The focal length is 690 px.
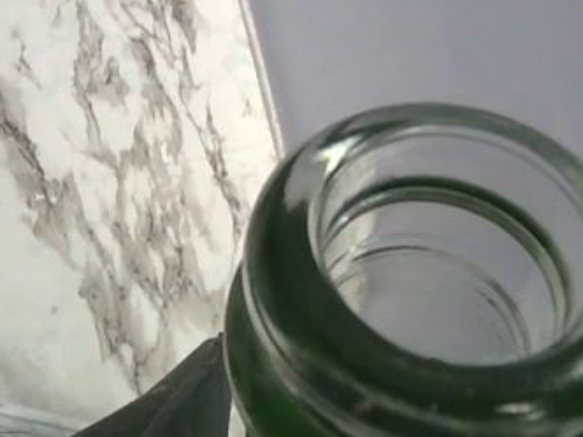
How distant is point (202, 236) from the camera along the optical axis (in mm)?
524

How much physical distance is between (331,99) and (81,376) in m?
0.308

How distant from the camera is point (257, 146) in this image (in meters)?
0.593

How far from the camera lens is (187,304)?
0.501m

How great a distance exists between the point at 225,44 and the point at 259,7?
0.198ft

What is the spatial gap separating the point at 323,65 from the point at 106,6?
7.37 inches

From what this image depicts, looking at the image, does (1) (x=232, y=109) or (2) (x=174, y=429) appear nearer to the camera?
(2) (x=174, y=429)

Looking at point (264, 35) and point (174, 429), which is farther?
point (264, 35)

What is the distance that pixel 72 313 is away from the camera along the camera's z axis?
16.78 inches

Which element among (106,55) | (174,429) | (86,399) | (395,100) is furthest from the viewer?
(395,100)

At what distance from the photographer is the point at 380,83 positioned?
569 millimetres

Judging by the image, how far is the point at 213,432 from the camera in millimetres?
114

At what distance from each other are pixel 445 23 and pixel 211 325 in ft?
0.948

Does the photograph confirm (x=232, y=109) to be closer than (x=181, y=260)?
No

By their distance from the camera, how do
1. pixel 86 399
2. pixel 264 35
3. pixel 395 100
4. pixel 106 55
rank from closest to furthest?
pixel 86 399, pixel 106 55, pixel 395 100, pixel 264 35

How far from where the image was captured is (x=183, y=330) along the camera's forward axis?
49.6cm

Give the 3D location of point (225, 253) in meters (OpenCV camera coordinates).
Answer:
(-0.050, 0.028, 0.542)

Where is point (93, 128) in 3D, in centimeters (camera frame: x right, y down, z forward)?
(-12.4, -5.6, 45.9)

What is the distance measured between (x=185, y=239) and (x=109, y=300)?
0.264 feet

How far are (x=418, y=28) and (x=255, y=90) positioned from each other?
14.8 cm

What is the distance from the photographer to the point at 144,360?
1.524 ft

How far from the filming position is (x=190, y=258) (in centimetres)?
51.1

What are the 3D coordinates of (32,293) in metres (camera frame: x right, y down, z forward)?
(-0.146, 0.044, 0.407)
